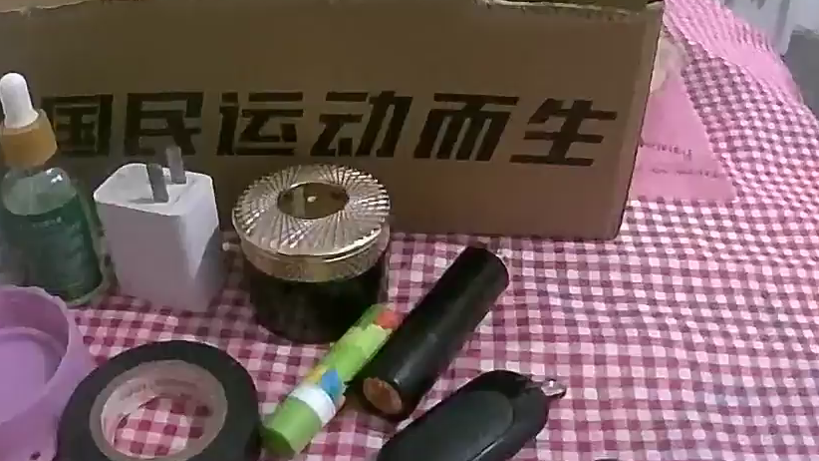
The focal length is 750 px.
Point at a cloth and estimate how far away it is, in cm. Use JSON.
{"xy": [769, 350], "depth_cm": 26.3}
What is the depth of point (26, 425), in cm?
23.4
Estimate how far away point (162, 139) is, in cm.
30.0
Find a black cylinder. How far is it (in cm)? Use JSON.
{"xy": [454, 305], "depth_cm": 27.0}
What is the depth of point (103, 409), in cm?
24.2
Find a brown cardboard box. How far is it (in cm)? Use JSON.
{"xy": [459, 44], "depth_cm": 26.0}
